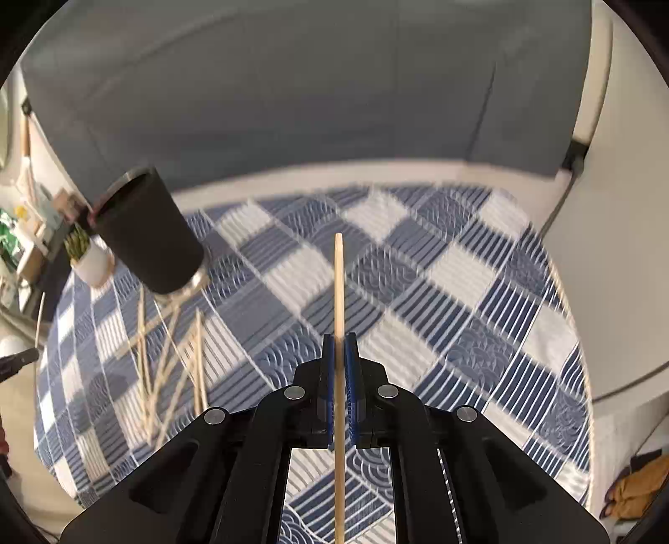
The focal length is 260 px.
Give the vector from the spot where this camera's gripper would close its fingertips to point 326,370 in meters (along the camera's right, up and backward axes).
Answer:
(-0.004, 0.001, 0.035)

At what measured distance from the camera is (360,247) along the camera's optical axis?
335 millimetres

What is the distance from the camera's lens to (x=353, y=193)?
395mm

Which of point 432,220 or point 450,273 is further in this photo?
point 432,220

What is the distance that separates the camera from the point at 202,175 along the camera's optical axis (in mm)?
441

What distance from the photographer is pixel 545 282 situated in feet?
0.889

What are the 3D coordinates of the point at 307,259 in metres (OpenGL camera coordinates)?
(-0.035, 0.024, -0.333)

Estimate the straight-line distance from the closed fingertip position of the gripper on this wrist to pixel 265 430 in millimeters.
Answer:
71

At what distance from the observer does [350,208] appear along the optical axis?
377mm

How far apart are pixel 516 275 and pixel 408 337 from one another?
181mm

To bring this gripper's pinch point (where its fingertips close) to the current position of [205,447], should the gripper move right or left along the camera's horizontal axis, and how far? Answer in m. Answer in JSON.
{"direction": "left", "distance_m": 0.036}

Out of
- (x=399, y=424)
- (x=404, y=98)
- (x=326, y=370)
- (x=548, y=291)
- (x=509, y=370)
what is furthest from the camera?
(x=404, y=98)

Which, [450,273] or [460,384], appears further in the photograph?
[450,273]

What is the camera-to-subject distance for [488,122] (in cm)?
33.3

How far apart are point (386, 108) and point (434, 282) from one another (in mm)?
283

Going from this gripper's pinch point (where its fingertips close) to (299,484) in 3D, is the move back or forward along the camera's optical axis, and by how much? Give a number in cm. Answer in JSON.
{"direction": "forward", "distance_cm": 5.6}

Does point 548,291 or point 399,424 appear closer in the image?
point 399,424

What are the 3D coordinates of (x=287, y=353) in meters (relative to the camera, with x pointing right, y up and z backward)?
(-0.050, -0.080, -0.265)

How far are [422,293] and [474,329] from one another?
0.246ft

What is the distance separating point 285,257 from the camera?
13.32 inches

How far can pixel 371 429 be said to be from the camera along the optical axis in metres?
0.068

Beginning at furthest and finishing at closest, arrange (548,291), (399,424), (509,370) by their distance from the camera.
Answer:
(548,291)
(509,370)
(399,424)

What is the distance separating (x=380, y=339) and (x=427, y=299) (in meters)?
0.074

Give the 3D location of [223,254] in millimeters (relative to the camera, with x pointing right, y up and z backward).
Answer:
(-164, 36, -356)

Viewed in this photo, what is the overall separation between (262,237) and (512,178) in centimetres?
51.4

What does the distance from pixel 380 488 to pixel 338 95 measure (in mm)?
501

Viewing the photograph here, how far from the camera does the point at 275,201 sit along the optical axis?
0.411 meters
